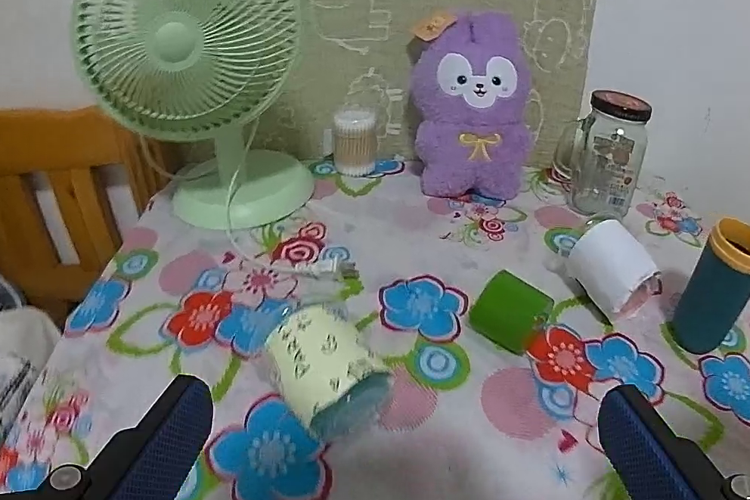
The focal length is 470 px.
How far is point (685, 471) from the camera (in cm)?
6.9
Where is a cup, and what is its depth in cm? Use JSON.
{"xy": [736, 256], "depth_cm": 28.2}
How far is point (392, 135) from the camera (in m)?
0.602
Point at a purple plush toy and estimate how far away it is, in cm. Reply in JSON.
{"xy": [471, 79], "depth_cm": 48.4}
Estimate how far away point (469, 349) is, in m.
0.348
